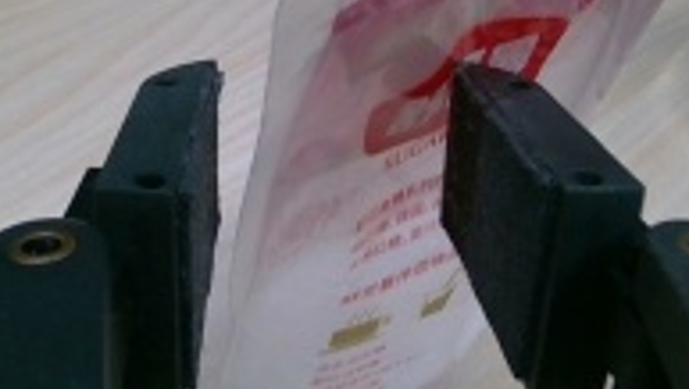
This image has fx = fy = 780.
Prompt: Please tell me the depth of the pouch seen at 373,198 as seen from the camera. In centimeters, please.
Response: 13.2

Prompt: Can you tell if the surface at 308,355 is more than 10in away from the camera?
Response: no

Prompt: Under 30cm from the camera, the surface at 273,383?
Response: yes

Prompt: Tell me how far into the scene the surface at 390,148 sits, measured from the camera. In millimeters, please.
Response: 124

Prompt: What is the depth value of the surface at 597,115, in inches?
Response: 14.3

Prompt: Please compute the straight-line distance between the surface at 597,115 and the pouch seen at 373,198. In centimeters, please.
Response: 25.9

